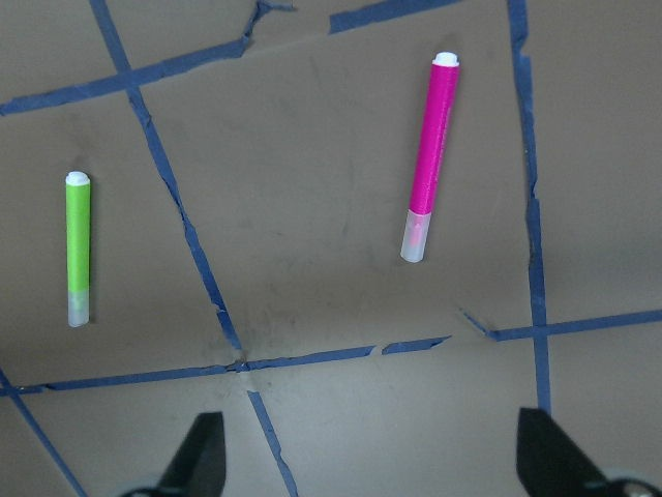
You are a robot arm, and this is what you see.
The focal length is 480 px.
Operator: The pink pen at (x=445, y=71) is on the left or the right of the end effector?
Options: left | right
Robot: right
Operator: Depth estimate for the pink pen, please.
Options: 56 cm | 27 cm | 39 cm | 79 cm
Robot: 27 cm
